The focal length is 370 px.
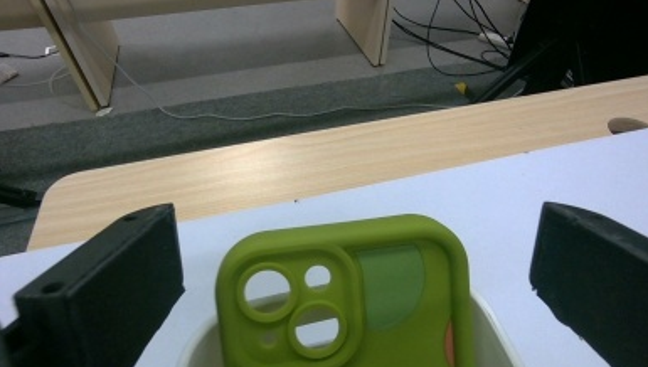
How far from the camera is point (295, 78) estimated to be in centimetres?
164.1

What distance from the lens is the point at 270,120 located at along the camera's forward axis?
1434mm

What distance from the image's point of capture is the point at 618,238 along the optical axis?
2.77 inches

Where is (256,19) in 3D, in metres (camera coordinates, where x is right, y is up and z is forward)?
(-0.382, 0.931, 2.082)

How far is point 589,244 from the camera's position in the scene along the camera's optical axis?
0.075 m

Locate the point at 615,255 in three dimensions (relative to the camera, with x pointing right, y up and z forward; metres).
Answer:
(0.056, -0.014, 0.070)

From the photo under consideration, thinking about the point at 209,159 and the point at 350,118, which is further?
the point at 350,118

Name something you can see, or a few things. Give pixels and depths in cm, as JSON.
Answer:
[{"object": "green phone case", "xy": [349, 315], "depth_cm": 10.8}]

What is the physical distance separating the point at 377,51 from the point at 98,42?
1.168m

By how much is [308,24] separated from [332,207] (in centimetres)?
197.7

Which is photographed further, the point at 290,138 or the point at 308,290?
the point at 290,138

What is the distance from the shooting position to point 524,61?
50.86 inches

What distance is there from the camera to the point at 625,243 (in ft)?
0.225

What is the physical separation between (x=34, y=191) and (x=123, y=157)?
0.282m

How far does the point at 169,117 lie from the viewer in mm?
1447

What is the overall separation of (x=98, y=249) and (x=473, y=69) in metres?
1.858

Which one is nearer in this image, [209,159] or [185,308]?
[185,308]

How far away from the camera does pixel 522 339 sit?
0.670ft
